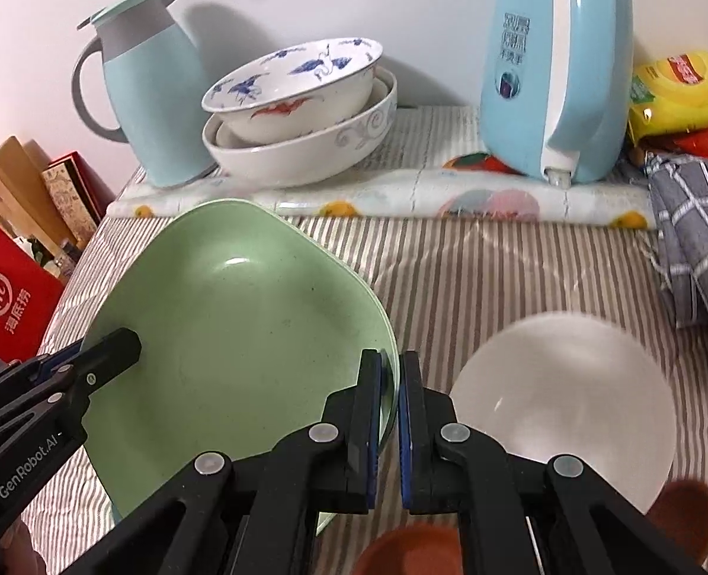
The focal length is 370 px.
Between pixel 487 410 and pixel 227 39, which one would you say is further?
pixel 227 39

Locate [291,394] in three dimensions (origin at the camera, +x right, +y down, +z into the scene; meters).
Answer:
(-0.026, 0.044, 0.146)

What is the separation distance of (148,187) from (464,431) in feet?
1.577

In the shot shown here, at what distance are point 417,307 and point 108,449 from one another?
21.6 cm

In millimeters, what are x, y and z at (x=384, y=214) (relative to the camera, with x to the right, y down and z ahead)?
(25, -60, 293)

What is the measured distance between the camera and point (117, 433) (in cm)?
14.3

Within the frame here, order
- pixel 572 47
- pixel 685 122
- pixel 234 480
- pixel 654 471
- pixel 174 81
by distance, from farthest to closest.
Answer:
pixel 174 81 → pixel 685 122 → pixel 572 47 → pixel 654 471 → pixel 234 480

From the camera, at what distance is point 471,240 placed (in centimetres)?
27.5

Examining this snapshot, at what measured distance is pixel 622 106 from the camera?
0.211 m

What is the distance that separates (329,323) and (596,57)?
0.671ft

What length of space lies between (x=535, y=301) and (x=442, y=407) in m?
0.181

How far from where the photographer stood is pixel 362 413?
0.089 metres

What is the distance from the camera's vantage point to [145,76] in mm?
289

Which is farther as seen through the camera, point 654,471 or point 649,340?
point 649,340

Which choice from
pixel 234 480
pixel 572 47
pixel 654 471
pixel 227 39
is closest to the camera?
pixel 234 480

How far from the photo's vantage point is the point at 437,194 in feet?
0.899

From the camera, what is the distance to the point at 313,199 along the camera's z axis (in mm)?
306

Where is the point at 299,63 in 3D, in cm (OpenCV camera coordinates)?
(-6.8, -25.4, 35.7)

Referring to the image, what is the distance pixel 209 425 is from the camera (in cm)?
15.1

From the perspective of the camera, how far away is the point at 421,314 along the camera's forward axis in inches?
9.89

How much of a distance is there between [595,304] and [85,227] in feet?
3.041

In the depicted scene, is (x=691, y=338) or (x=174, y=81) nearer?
(x=691, y=338)

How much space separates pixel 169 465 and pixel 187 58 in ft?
1.266
